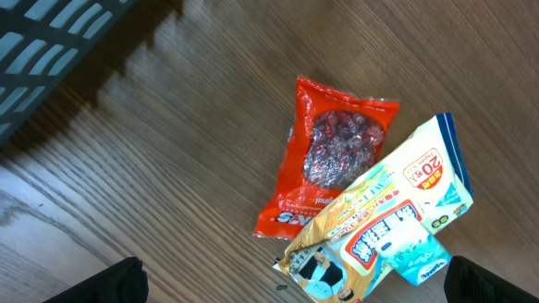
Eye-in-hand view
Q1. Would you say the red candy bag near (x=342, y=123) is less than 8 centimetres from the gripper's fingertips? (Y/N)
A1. N

